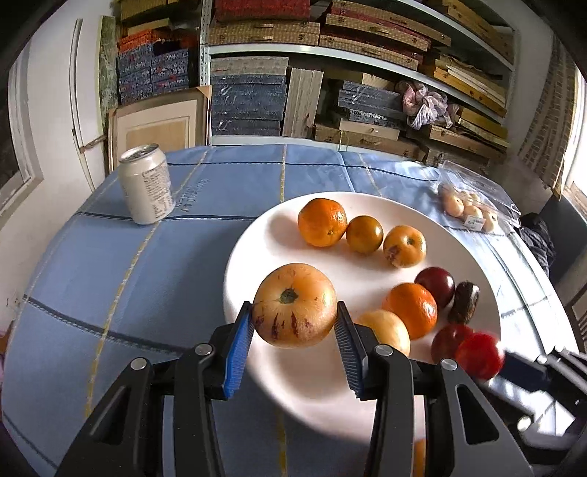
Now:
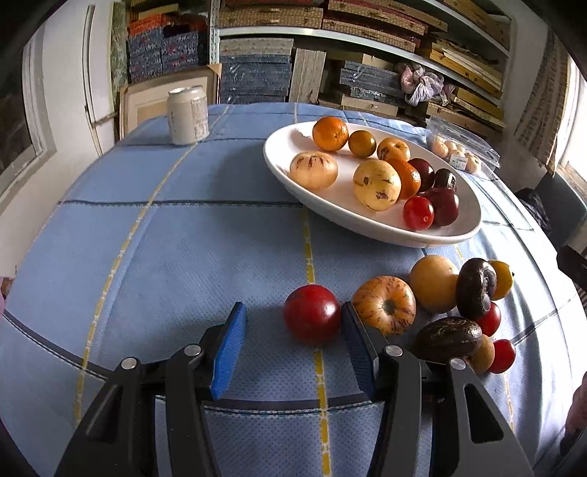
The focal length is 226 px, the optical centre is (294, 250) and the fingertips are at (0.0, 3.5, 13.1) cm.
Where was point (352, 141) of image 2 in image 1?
[351, 234]
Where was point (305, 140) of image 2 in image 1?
[289, 226]
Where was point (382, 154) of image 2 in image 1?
[390, 254]
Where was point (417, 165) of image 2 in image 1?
[433, 282]
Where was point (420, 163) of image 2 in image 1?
[437, 275]
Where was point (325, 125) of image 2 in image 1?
[315, 215]
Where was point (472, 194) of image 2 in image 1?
[492, 296]
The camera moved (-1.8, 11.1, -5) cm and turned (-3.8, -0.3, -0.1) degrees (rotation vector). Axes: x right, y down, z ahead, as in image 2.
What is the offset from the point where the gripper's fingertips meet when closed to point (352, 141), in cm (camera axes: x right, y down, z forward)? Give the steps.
Same point in image 1: (351, 234)
Lens distortion: too large to triangulate
Estimated depth ≈ 26.4 cm
Right of the camera ≈ 7.5 cm
Down from the camera ≈ -14.1 cm
Offset = (right, down, depth) - fingertips = (7.5, -14.1, 26.4) - (0.0, 3.5, 13.1) = (7.5, -17.6, 13.3) cm
Between the fingers? no
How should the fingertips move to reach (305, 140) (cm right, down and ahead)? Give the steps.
Same point in image 1: (289, 226)
Lens distortion: too large to triangulate
Estimated depth ≈ 27.5 cm
Right of the camera ≈ 1.5 cm
Down from the camera ≈ -14.6 cm
Offset = (right, down, depth) - fingertips = (1.5, -14.6, 27.5) - (0.0, 3.5, 13.1) = (1.5, -18.1, 14.4) cm
Between the fingers? no
